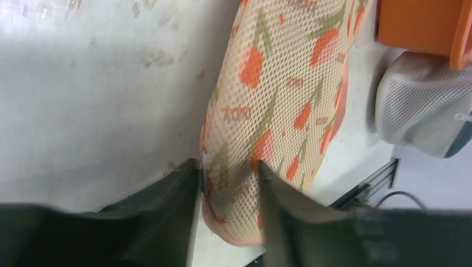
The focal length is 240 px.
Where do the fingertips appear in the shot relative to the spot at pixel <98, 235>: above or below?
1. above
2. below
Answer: 1
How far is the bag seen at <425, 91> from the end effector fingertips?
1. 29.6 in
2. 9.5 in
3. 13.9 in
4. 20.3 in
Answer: 3
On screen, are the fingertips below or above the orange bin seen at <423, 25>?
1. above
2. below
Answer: 2
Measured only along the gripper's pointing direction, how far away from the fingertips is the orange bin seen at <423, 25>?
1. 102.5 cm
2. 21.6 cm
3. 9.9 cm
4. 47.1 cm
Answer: 2
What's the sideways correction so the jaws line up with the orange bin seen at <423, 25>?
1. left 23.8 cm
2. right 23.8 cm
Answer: 2
